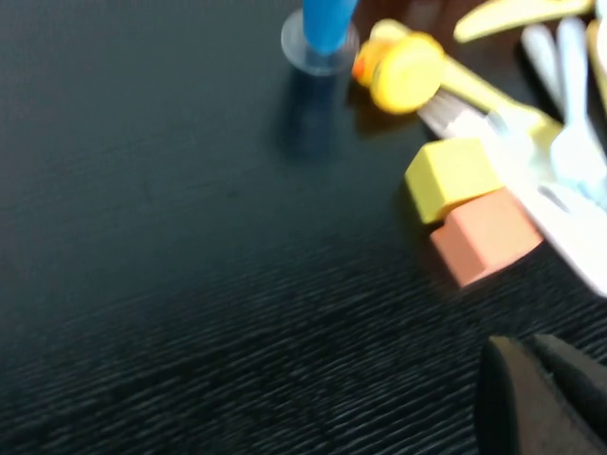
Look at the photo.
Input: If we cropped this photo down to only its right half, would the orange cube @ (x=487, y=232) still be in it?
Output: Yes.
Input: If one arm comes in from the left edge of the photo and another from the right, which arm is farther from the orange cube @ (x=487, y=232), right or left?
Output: Left.
